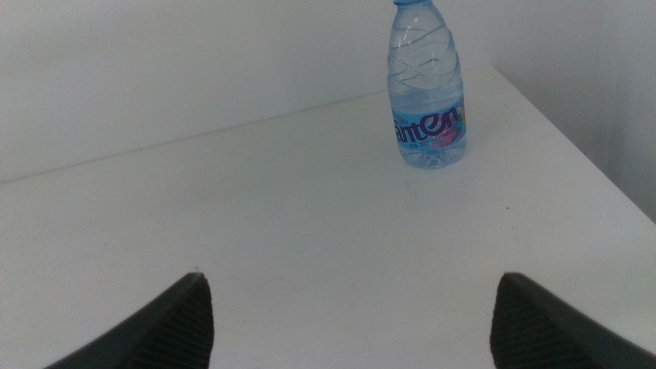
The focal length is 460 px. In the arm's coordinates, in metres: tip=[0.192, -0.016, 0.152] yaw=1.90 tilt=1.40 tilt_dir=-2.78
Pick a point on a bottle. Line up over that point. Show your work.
Bottle: at (424, 78)
Where the gripper would land: below the picture
Error right in the picture ≈ 0.067 m
Error up in the picture ≈ 0.299 m
Picture right, in the arm's axes = (cos(yaw), sin(yaw)) = (cos(1.90), sin(1.90)) = (-0.323, 0.946)
Picture up, in the arm's axes = (-sin(yaw), cos(yaw)) = (-0.946, -0.323)
Move = error right × picture right + error up × picture up = 0.067 × (-0.323, 0.946) + 0.299 × (-0.946, -0.323) = (-0.304, -0.033) m
Goal = tip + move = (0.192, -0.016) + (-0.304, -0.033) = (-0.112, -0.049) m
Length of the move = √((-0.304)² + (-0.033)²) = 0.306 m
Lined up before the move (within 0.02 m)? 0.306 ≥ 0.02, so no
